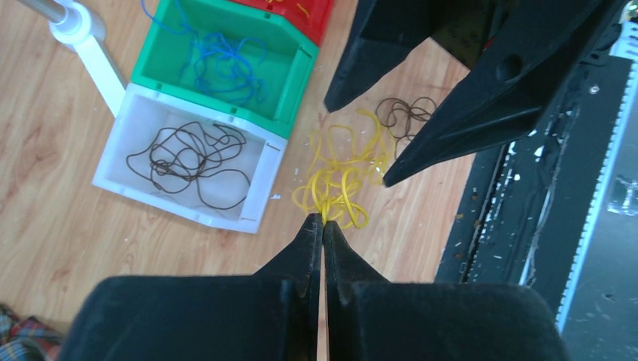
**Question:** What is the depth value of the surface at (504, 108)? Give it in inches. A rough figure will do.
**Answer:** 6 inches

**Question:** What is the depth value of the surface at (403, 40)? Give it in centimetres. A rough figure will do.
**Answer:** 19 centimetres

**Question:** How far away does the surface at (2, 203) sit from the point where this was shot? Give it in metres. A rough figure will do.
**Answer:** 0.43 metres

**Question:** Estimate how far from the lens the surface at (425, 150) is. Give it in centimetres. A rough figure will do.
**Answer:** 15 centimetres

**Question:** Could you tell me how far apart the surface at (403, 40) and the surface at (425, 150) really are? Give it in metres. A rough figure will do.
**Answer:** 0.07 metres

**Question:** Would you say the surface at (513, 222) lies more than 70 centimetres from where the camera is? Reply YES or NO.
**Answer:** NO

